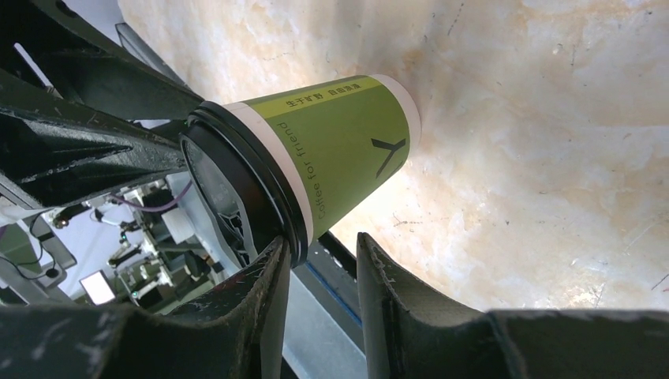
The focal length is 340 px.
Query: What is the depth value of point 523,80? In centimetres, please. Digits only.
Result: 15.0
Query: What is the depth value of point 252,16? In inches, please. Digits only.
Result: 11.3
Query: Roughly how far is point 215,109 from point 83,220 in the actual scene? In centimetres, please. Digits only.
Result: 431.0
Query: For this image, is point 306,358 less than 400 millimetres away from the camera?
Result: No
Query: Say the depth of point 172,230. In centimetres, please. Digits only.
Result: 95.2
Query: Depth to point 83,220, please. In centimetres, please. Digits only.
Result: 355.8
